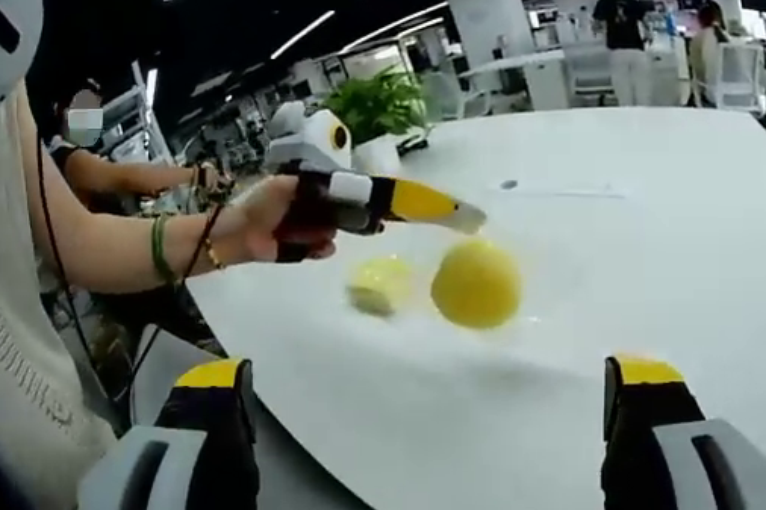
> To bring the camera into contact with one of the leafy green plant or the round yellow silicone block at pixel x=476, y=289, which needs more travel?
the leafy green plant
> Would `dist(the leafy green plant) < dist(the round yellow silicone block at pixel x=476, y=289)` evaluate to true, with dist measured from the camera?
no
